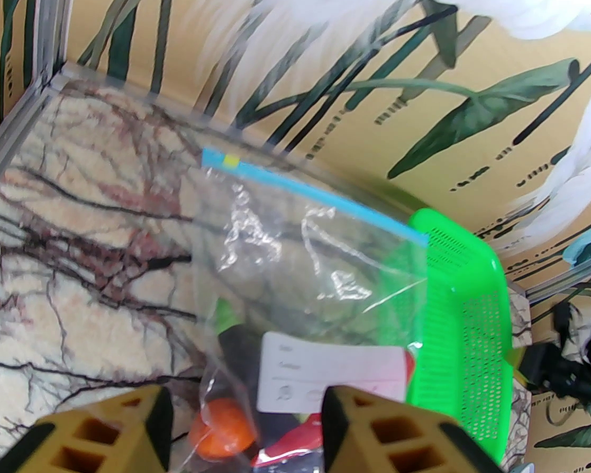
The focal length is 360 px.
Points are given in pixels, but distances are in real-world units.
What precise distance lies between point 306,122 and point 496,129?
27.0cm

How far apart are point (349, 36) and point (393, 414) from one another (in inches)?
14.43

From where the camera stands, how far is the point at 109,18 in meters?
0.315

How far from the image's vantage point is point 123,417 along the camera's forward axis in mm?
66

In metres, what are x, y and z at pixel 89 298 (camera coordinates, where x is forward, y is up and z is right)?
(0.275, -0.057, -0.182)

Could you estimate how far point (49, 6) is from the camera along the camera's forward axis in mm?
264

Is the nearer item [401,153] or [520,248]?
[401,153]

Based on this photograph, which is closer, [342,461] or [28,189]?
[342,461]

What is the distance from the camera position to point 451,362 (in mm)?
501

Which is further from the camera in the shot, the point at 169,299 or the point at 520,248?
the point at 520,248

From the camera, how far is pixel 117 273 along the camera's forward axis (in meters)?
0.297

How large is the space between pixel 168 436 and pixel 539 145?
556mm

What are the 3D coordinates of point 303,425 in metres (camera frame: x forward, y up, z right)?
(0.218, -0.130, 0.010)

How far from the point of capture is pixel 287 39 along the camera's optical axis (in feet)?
1.131

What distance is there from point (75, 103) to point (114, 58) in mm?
88

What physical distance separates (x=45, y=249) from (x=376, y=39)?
0.398 meters

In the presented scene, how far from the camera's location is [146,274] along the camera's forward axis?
313mm

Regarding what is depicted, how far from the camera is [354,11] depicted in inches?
12.04

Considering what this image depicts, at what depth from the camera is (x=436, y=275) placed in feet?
1.763

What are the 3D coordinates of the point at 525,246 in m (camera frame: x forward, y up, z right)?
(0.643, -0.026, 0.513)

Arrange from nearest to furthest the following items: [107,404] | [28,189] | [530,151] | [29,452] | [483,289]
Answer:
[29,452] < [107,404] < [28,189] < [530,151] < [483,289]

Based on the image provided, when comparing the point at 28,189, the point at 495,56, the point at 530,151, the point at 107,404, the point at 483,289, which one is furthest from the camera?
the point at 483,289

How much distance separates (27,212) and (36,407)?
0.609ft
